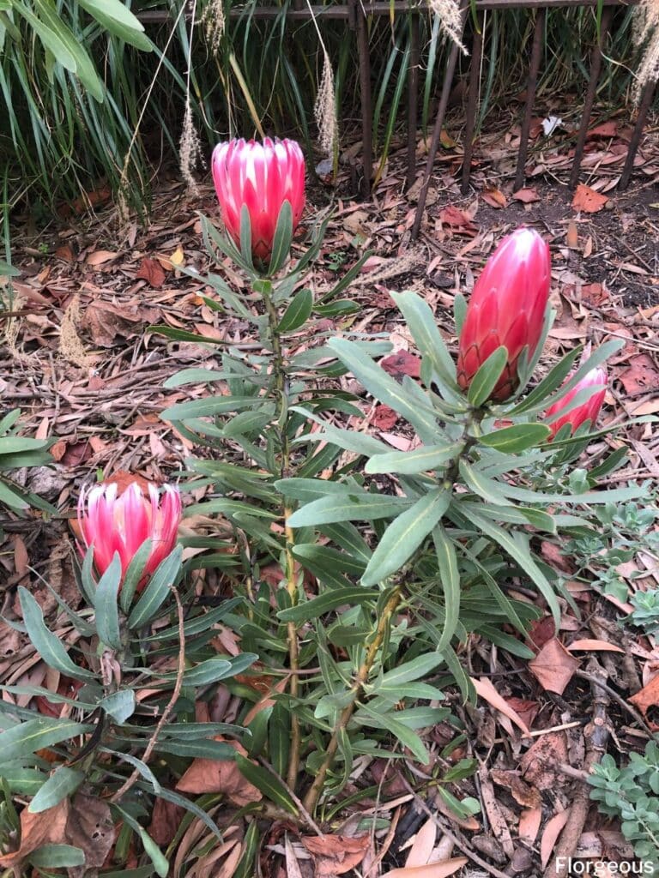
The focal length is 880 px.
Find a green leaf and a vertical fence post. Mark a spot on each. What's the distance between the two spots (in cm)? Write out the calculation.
Green leaf: pixel (447, 584), depth ~ 65.1 cm
Vertical fence post: pixel (437, 132), depth ~ 140.8 cm
Difference across the image ~ 60.3 cm
Depth difference = 140.8 - 65.1 = 75.7 cm
Straight-line distance = sqrt(difference across the image**2 + depth difference**2) = sqrt(60.3**2 + 75.7**2) = 96.8 cm
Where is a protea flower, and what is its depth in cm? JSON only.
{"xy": [505, 309], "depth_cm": 57.8}
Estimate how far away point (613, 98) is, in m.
1.695
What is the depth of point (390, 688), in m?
0.762
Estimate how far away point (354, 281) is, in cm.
140.2
